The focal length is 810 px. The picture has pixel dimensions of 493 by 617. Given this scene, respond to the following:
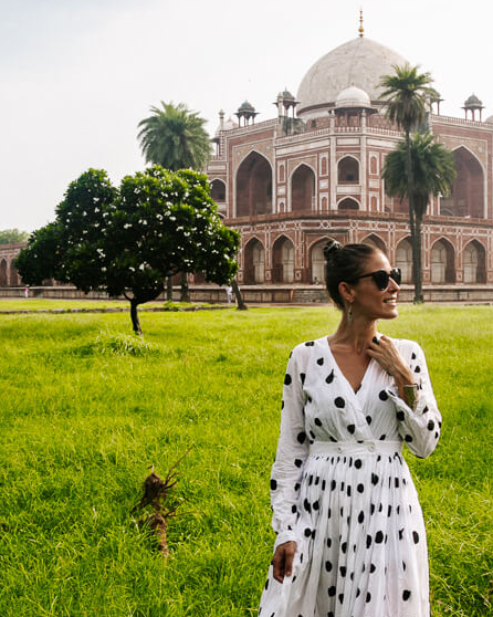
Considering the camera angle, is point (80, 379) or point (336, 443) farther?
point (80, 379)

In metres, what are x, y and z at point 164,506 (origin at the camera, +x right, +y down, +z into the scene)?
(-0.49, 1.19, 4.81)

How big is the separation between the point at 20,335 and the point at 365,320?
13.2m

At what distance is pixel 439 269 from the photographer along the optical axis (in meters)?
41.2

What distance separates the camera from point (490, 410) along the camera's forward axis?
7461 mm

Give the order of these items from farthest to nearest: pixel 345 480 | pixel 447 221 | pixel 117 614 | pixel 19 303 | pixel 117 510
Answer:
pixel 447 221, pixel 19 303, pixel 117 510, pixel 117 614, pixel 345 480

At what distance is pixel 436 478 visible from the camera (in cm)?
542

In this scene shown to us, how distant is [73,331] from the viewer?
15.3 m

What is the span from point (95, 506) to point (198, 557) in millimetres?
1153

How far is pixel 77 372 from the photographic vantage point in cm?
993

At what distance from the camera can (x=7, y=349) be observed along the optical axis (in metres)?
11.9

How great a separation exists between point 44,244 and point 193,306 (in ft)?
38.4

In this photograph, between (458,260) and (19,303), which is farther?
(458,260)

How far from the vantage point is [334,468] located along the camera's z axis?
2.15 metres

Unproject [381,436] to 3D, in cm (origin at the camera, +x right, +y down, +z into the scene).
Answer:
(36, 34, 215)

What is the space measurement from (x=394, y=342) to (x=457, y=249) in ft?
132

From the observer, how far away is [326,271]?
88.3 inches

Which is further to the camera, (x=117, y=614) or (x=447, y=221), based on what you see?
(x=447, y=221)

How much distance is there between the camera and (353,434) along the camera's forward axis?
2.14m

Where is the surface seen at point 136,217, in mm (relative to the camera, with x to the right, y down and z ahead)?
(-2065, -1706, 15423)

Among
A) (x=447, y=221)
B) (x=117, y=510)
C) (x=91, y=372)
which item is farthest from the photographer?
(x=447, y=221)

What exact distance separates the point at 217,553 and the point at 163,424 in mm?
3022

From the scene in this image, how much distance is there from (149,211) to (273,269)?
23.4 metres
